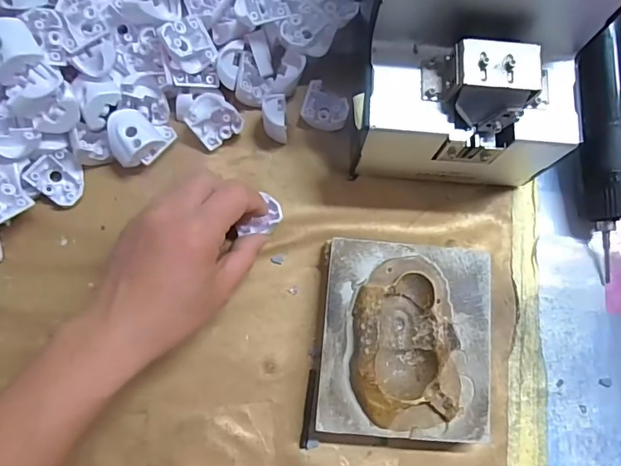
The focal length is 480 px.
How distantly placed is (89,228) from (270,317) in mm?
132

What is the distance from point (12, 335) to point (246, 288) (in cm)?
14.5

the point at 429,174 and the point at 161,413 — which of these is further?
the point at 429,174

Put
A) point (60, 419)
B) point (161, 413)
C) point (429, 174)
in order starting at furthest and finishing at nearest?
point (429, 174), point (161, 413), point (60, 419)

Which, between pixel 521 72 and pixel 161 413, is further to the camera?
pixel 161 413

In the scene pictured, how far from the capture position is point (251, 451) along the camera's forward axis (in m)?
0.291

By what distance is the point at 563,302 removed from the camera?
0.316 m

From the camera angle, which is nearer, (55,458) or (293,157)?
(55,458)

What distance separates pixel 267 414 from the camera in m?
0.297

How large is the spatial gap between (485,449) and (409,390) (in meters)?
0.066

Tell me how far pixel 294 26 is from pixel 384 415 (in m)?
0.258

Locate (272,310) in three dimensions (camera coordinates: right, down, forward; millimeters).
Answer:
(-24, 50, 310)

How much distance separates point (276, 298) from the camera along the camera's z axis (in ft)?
1.025

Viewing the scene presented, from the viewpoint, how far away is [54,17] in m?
0.310

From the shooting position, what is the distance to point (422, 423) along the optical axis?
0.902 ft

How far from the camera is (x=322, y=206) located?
0.330 meters

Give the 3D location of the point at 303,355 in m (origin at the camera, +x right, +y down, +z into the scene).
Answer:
(-0.004, 0.078, 0.304)

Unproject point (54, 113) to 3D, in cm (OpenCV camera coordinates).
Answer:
(-15.5, -7.3, 29.8)

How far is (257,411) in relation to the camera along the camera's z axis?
29.7 cm

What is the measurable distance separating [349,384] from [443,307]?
2.93 inches

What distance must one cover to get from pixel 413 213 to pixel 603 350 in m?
0.156

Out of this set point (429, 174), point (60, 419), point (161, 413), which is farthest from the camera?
point (429, 174)

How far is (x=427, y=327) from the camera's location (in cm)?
28.6
